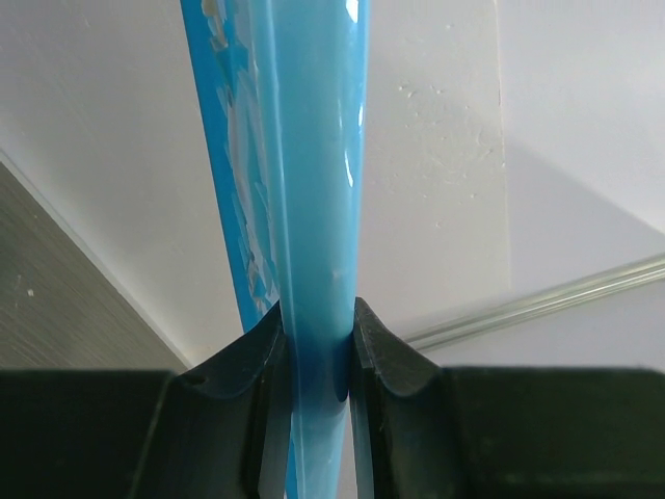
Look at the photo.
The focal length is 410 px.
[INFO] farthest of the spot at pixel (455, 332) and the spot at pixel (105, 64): the spot at pixel (455, 332)
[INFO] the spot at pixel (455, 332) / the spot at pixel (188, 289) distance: 48 cm
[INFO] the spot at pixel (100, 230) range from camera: 56 cm
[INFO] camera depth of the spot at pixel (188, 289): 64 cm
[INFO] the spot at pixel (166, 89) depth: 46 cm
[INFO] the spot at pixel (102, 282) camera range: 55 cm
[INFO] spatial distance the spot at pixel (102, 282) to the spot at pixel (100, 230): 7 cm
